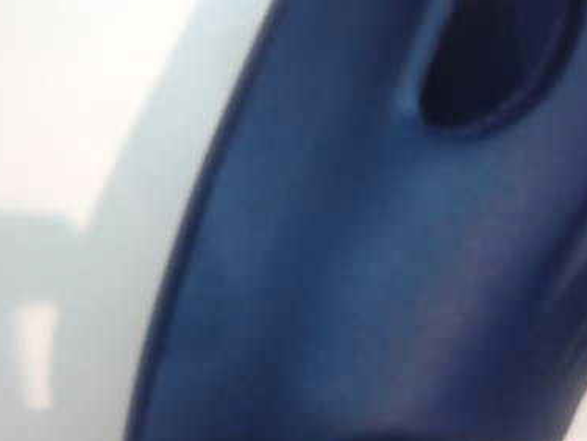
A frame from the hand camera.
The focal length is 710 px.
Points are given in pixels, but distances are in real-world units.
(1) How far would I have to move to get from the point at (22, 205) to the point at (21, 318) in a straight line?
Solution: 32 mm
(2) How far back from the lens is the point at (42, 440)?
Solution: 195 mm
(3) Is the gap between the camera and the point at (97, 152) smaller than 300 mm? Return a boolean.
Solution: True
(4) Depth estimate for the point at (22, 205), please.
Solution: 201 mm
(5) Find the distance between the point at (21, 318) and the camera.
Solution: 198 mm
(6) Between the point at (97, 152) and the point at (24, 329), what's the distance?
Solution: 54 mm
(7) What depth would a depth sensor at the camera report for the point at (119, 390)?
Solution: 197 mm
